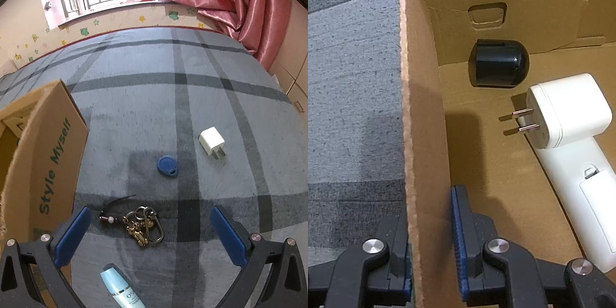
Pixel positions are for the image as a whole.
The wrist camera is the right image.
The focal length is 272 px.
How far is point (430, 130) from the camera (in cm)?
11.7
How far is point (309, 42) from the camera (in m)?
0.297
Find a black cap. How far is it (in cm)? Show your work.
Location: (497, 70)
Opposite edges: (498, 88), (499, 40)
Span in pixels = √((499 − 498)² + (88 − 40)²) = 48 px
Physical span ≈ 3.8 cm
Depth = focal length × physical span ÷ span in pixels = 272 × 3.8 ÷ 48 = 21.5 cm
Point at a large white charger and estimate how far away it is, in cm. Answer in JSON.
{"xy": [570, 109], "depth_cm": 15.8}
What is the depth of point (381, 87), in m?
0.245
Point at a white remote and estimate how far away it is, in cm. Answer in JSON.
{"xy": [601, 206], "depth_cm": 14.6}
